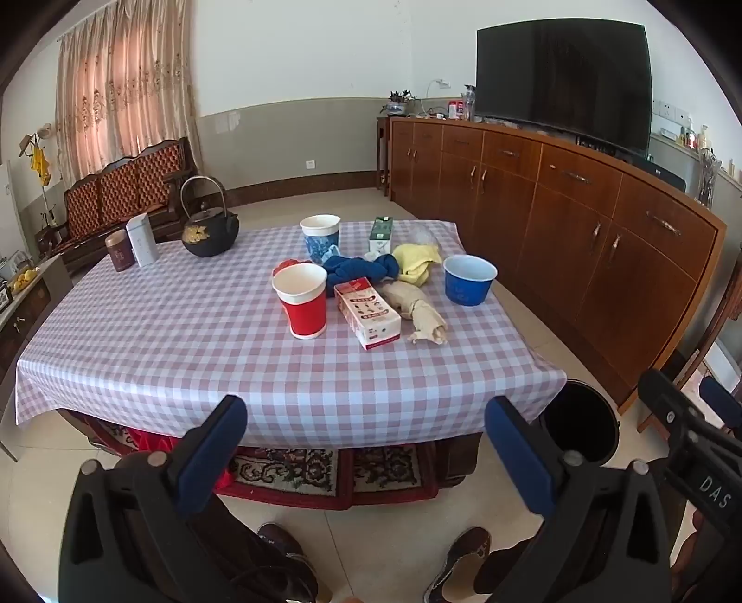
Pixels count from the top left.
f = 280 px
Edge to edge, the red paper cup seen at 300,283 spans 5.6 cm.
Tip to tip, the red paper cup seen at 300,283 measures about 9.8 cm.
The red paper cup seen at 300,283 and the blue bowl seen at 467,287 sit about 23.7 cm from each other.
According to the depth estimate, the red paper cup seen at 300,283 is 34.0 cm from the camera.
